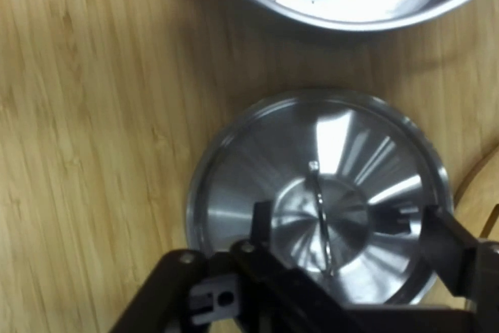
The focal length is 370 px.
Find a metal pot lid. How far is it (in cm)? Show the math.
Location: (322, 152)
Endpoints: (209, 147), (420, 222)
Apparent size = √((420 - 209)² + (222 - 147)²) = 224 px
Actual size ≈ 10.2 cm
Distance = focal length × actual size / apparent size = 370 × 10.2 / 224 = 16.8 cm
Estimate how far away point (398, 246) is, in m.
0.17
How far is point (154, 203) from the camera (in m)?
0.17
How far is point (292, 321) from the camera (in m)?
0.09
